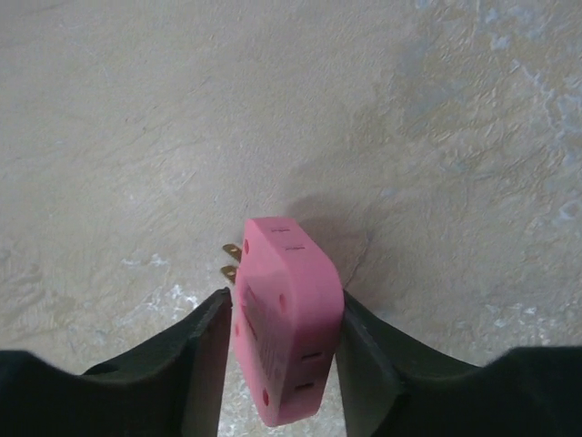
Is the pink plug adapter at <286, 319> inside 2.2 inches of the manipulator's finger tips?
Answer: Yes.
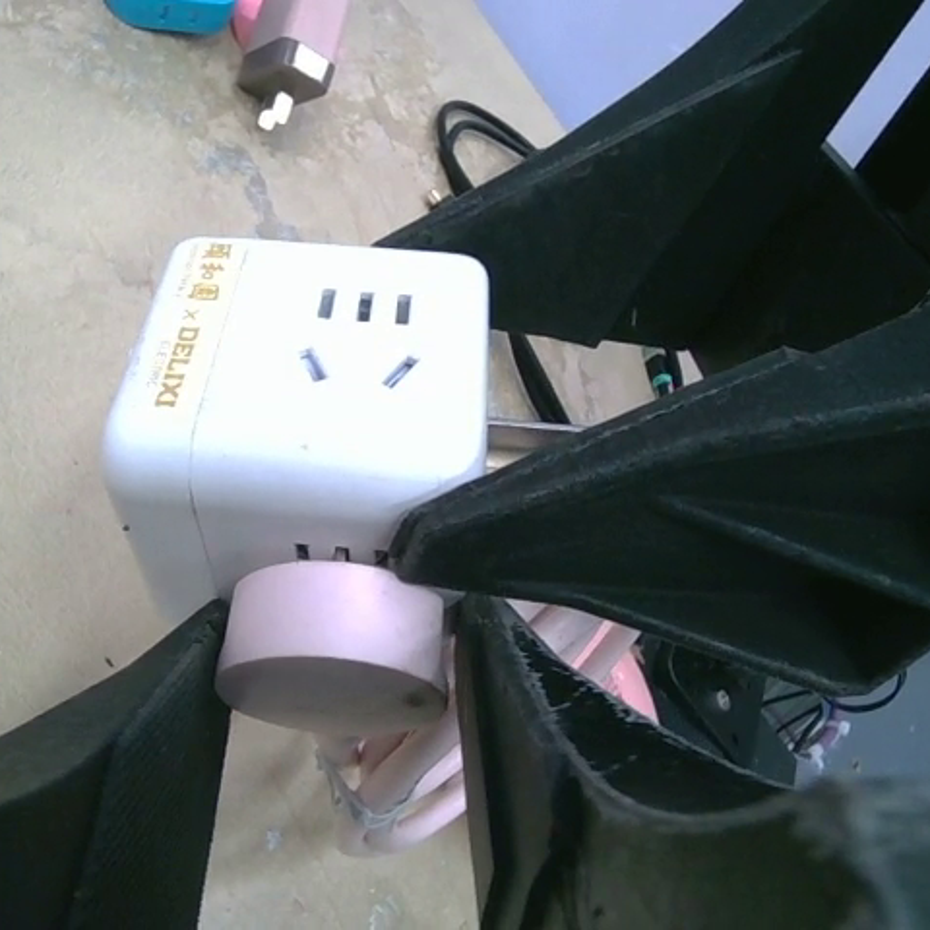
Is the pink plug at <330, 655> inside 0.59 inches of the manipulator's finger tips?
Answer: No.
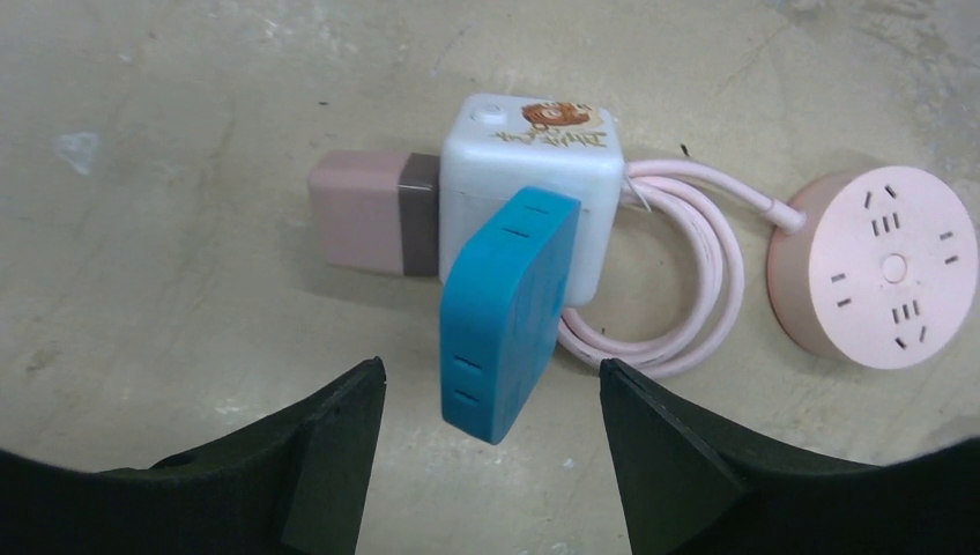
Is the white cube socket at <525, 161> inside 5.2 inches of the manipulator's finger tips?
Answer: Yes.
